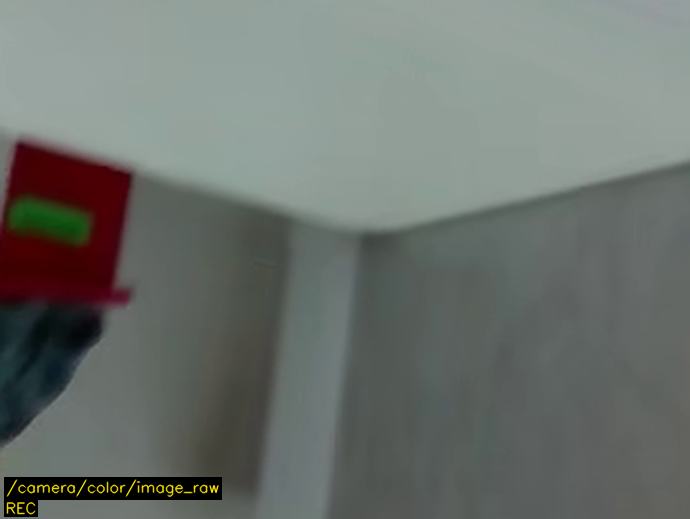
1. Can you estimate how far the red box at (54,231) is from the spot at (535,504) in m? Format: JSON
{"answer_m": 0.916}
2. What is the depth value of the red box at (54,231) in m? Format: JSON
{"answer_m": 1.683}
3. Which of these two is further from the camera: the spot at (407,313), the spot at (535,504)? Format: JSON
{"answer": "spot at (407,313)"}
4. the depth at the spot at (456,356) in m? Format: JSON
{"answer_m": 0.972}
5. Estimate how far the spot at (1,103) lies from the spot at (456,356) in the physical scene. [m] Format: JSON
{"answer_m": 0.308}
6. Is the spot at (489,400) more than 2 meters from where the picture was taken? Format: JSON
{"answer": false}
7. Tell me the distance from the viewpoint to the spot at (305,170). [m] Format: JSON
{"answer_m": 0.944}
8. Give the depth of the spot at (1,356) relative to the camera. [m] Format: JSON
{"answer_m": 1.677}
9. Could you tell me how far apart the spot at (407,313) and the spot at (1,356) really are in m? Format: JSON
{"answer_m": 0.763}
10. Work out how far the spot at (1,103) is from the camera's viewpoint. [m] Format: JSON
{"answer_m": 0.880}
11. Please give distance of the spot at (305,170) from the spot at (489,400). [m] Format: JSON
{"answer_m": 0.176}
